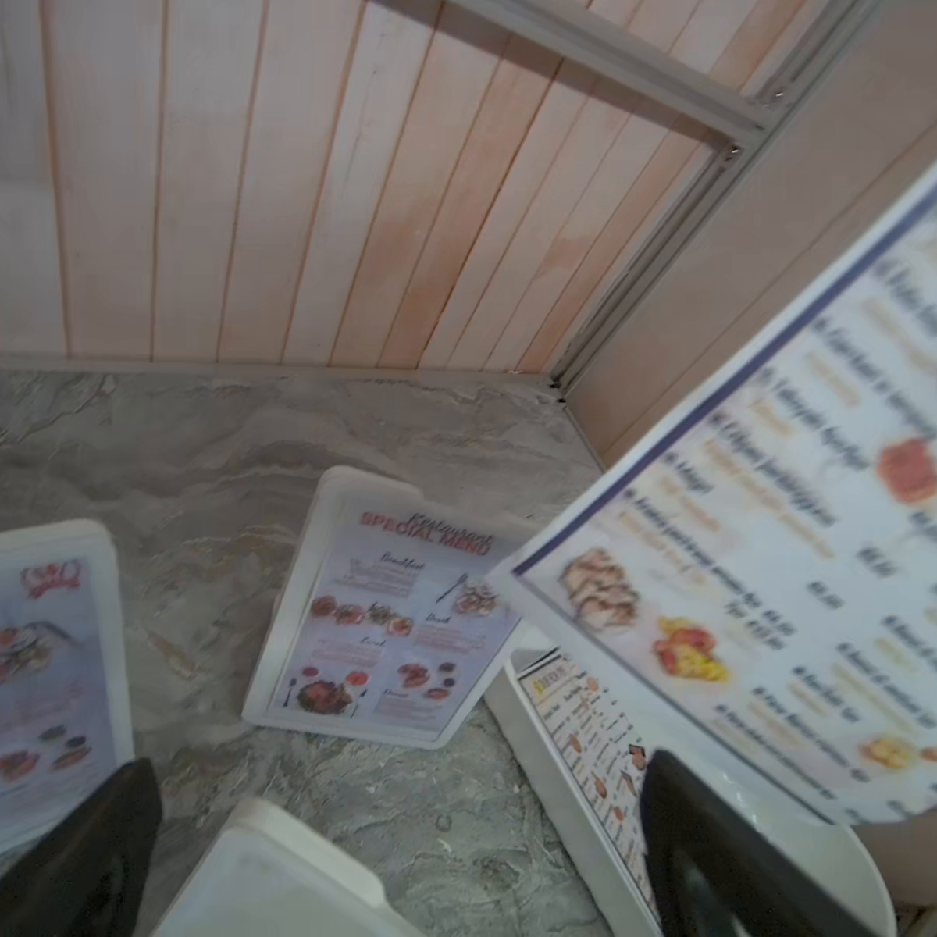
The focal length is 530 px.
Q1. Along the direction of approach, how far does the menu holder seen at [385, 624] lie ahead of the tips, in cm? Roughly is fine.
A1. ~20 centimetres

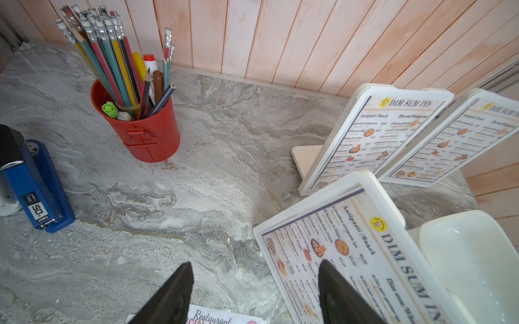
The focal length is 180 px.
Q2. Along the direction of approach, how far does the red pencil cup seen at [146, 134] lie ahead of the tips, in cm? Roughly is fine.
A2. ~18 centimetres

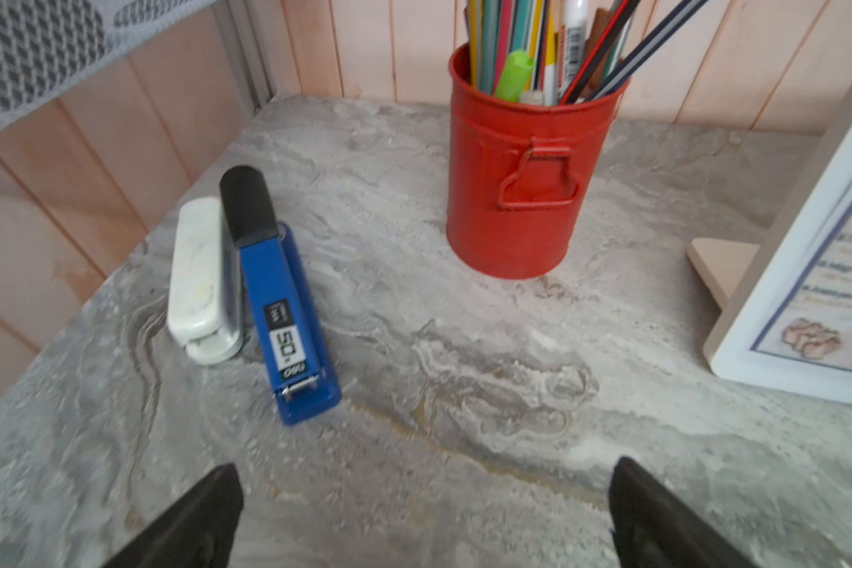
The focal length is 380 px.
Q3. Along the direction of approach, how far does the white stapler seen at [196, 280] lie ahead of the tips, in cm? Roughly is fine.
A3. ~12 centimetres

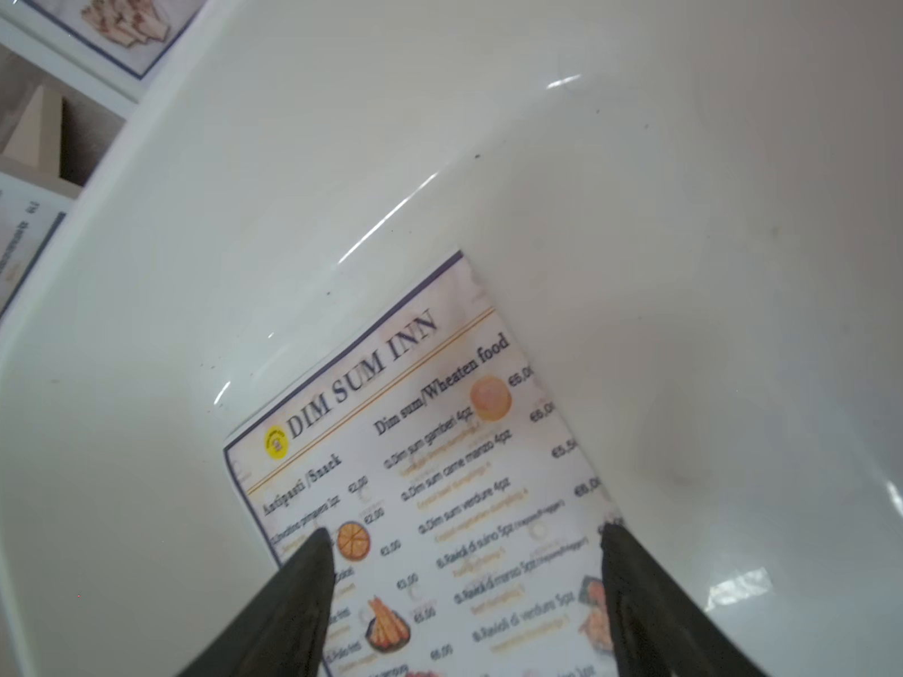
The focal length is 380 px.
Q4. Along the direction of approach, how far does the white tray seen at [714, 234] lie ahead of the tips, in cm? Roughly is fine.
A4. ~4 centimetres

